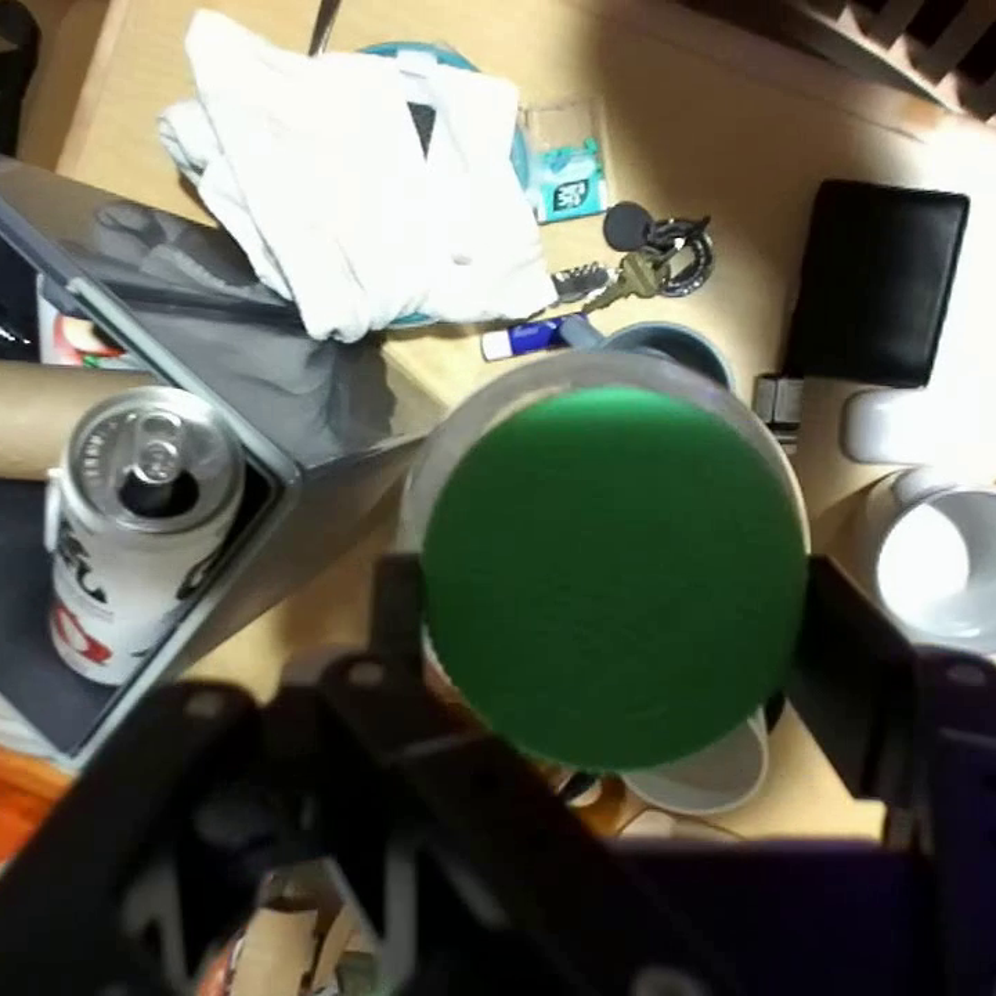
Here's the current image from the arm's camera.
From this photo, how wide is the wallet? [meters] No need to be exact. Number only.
0.08

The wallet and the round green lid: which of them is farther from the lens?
wallet

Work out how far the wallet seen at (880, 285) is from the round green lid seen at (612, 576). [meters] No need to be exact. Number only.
0.51

